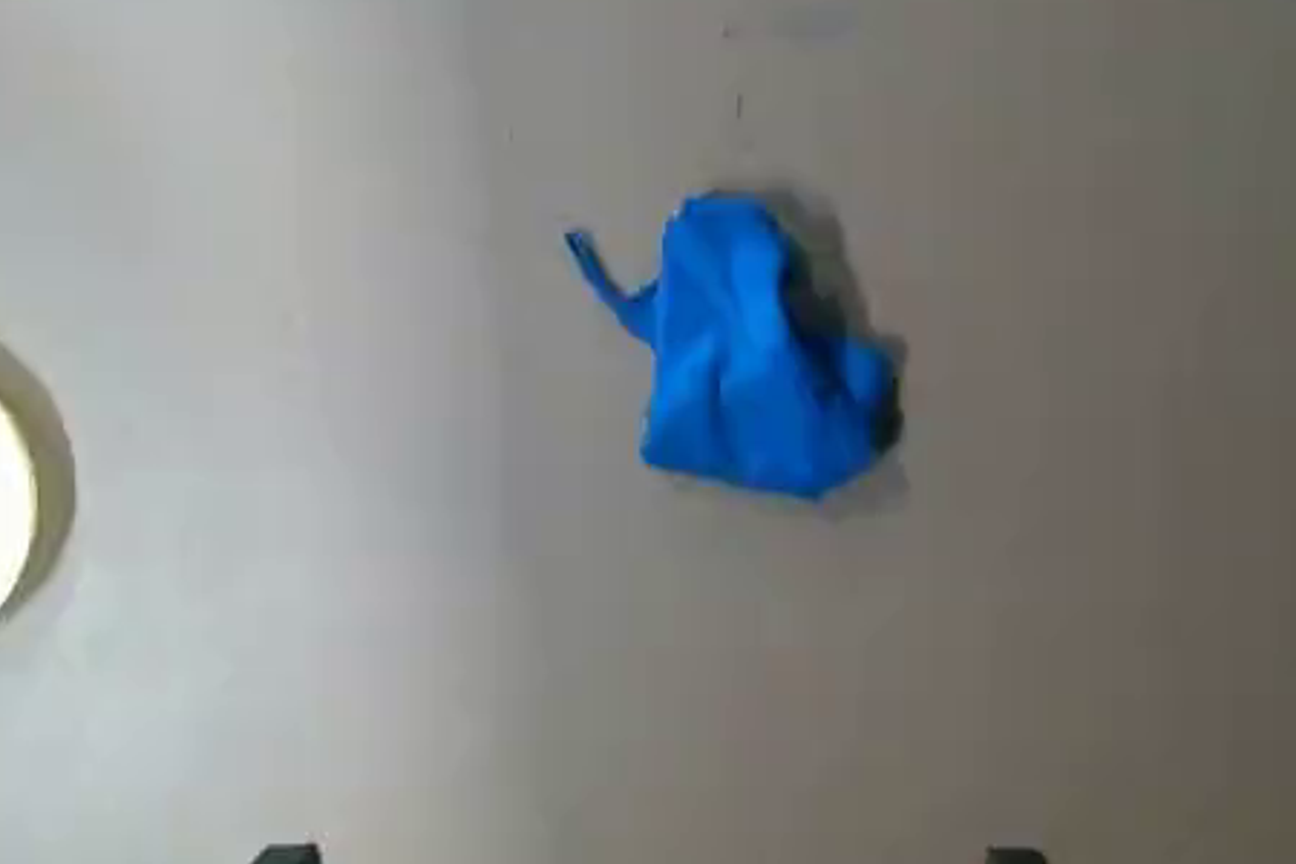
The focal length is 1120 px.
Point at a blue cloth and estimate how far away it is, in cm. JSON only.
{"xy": [767, 404], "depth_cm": 55.0}
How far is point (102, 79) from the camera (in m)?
0.57
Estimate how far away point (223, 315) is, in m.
0.58
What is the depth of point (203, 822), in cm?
62.4
